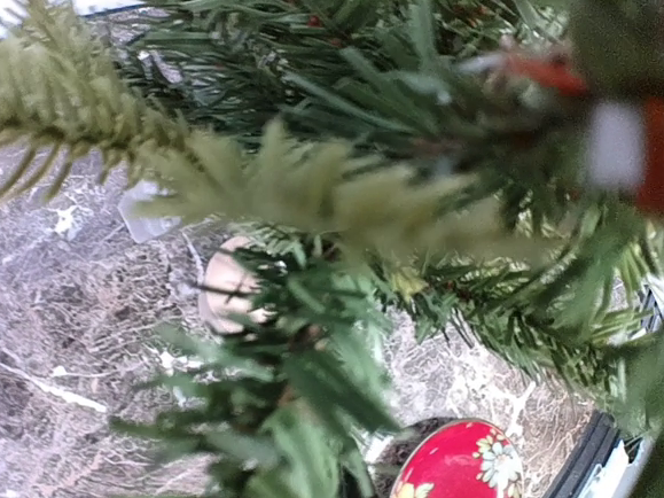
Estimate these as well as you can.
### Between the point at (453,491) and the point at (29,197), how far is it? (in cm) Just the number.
42.9

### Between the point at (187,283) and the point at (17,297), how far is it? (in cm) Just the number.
13.2

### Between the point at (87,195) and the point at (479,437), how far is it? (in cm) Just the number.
39.2

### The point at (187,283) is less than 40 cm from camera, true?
Yep.

